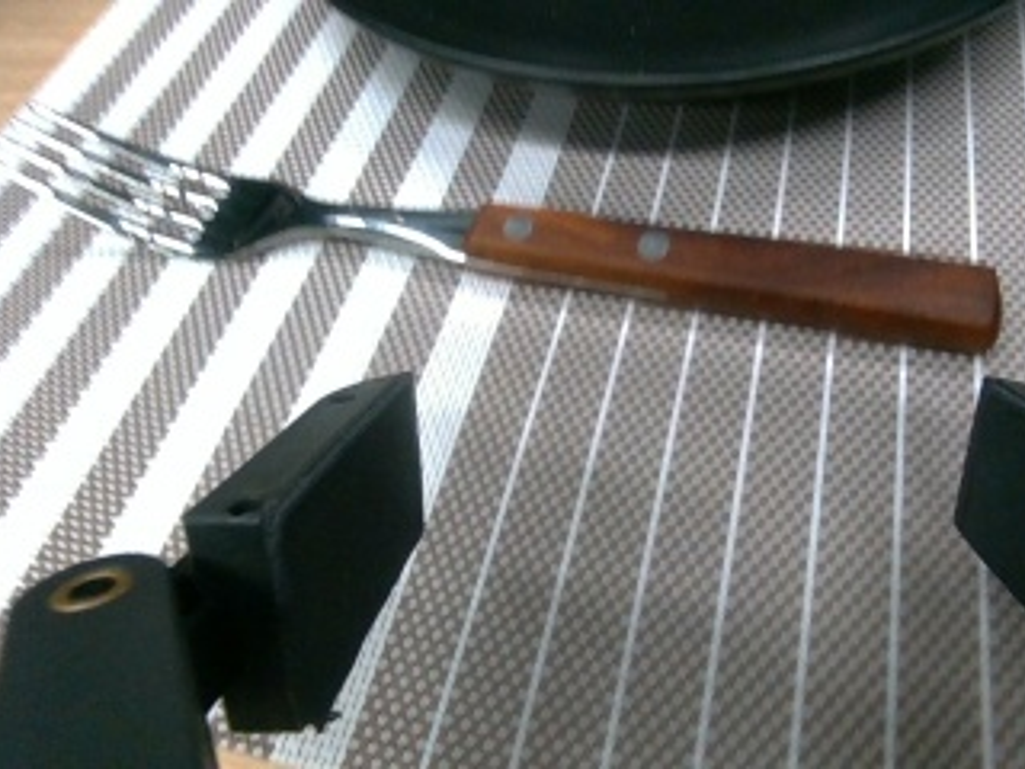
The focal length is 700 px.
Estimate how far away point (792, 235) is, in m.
0.140
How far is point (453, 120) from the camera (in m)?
0.167
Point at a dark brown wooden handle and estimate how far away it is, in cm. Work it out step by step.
Location: (872, 296)
Edges: (471, 232), (999, 314)
Span in pixels = sqrt((999 - 471)^2 + (314 - 232)^2) = 534 px
Real span ≈ 9.8 cm
Distance from the camera = focal length * real span / span in pixels = 700 * 9.8 / 534 = 12.8 cm
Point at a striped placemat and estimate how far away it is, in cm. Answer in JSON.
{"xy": [699, 594], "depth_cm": 10.8}
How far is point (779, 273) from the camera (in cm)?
12.6
